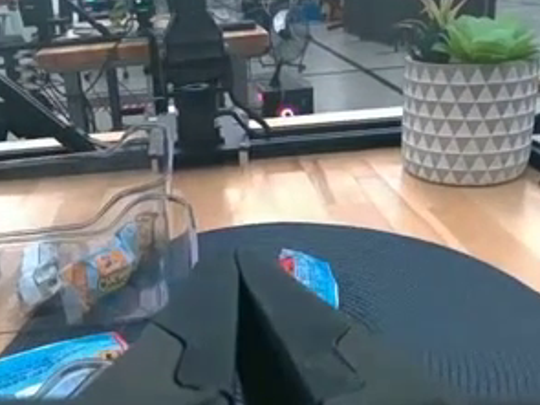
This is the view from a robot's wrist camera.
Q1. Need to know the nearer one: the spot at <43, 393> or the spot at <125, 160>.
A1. The spot at <43, 393>.

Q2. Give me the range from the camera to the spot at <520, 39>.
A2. 622 mm.

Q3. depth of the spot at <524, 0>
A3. 5132 mm.

